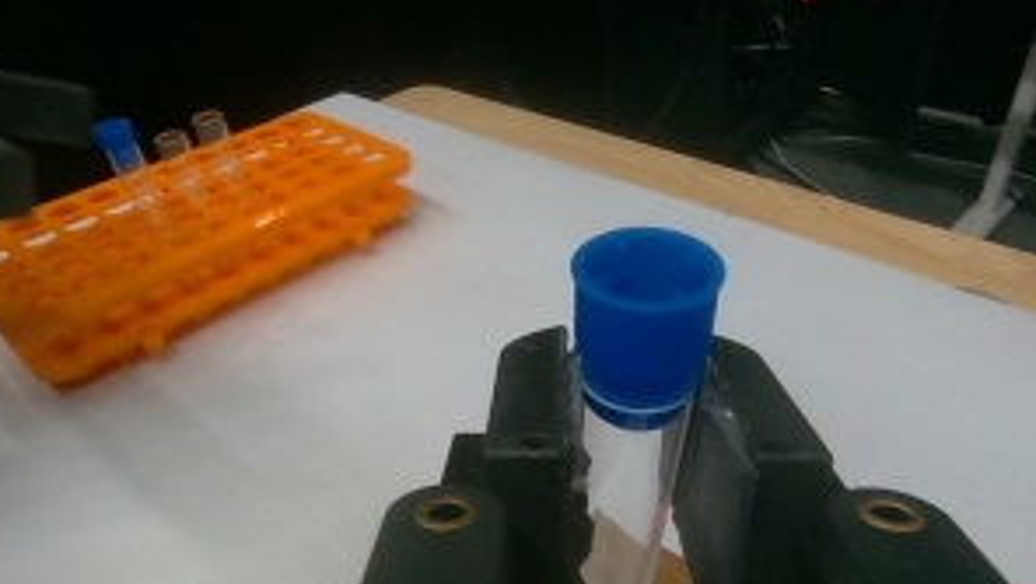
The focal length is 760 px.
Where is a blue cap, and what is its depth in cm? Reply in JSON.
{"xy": [645, 271], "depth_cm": 7.4}
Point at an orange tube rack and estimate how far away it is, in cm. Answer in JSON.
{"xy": [99, 278], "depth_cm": 38.1}
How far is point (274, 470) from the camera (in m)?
0.34
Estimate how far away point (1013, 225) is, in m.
1.59
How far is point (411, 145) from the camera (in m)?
0.59
